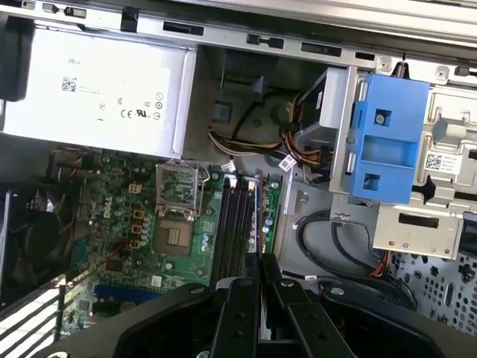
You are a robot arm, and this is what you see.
Query: The little white barcode sticker width in cm?
Result: 1.4 cm
Query: Okay, and how long is the little white barcode sticker in cm?
Result: 2.6 cm
Query: Please report the distance between the lens and the little white barcode sticker. I need it in cm.
Result: 20.5 cm
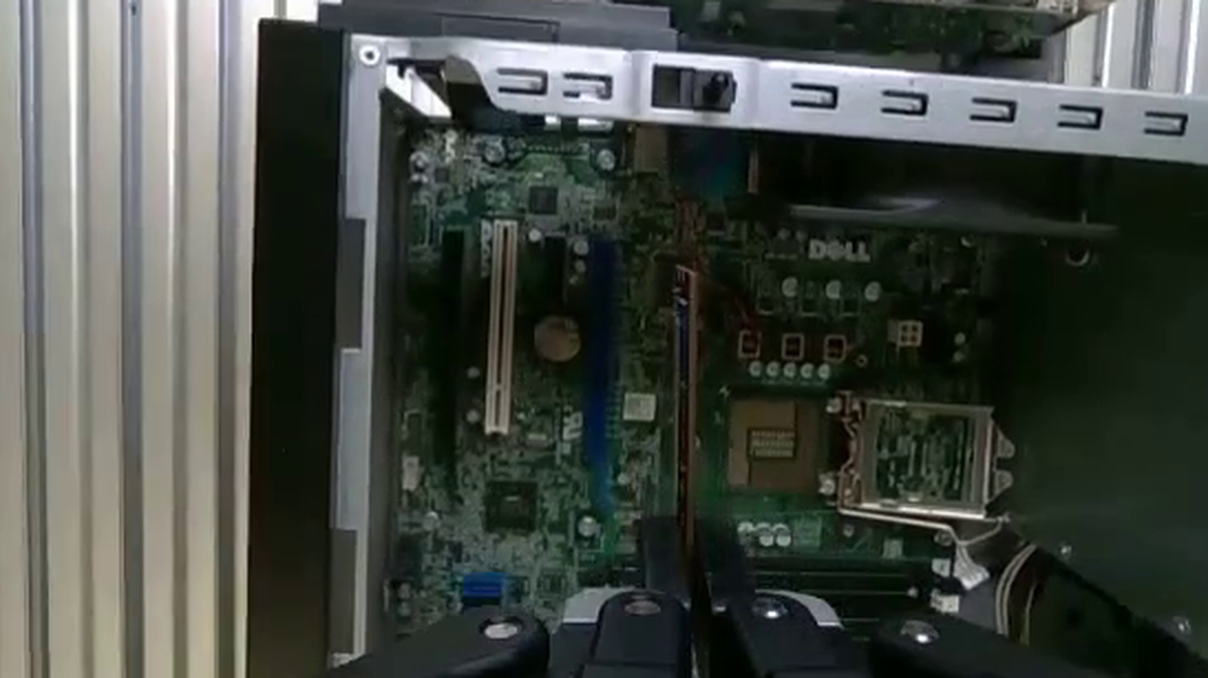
Query: The socket width in cm?
Result: 6.5 cm
Query: Please report the distance between the lens and the socket. I need it in cm.
Result: 38.2 cm
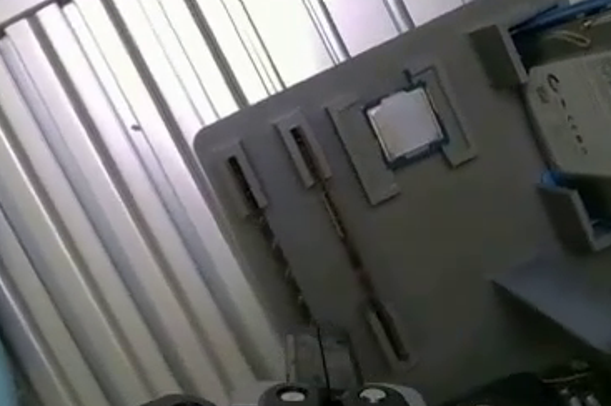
Query: The processor chip width in cm?
Result: 3.3 cm
Query: Please report the distance between the lens and the processor chip. I need it in cm.
Result: 34.4 cm
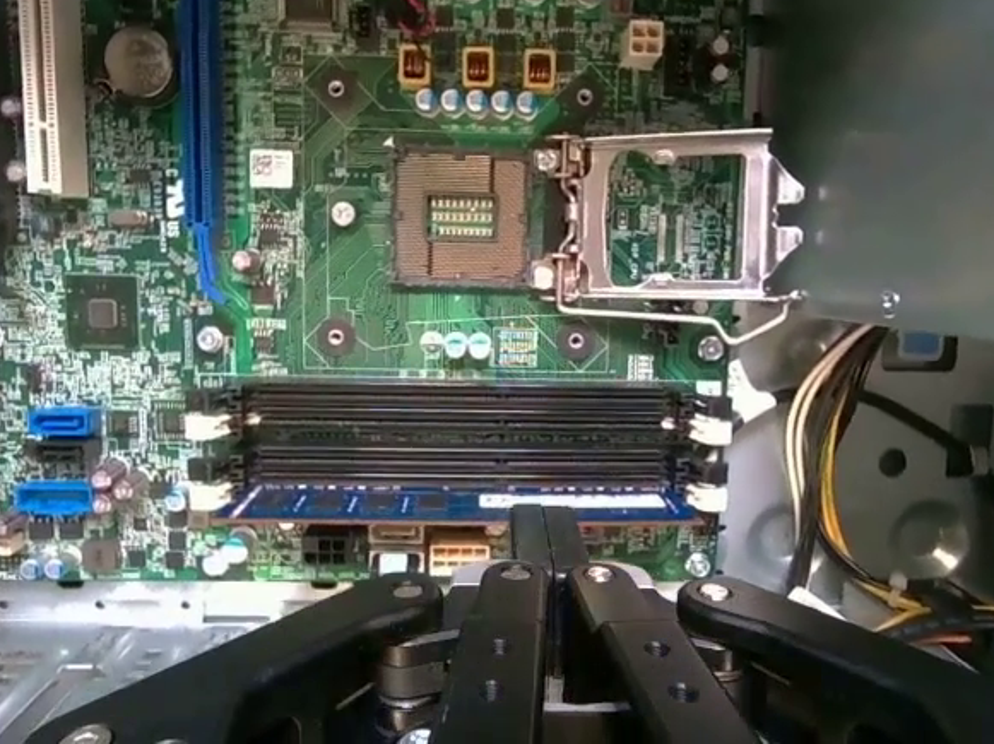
Query: The processor socket width in cm?
Result: 4.0 cm
Query: Please report the distance between the lens and the processor socket. I need it in cm.
Result: 20.9 cm
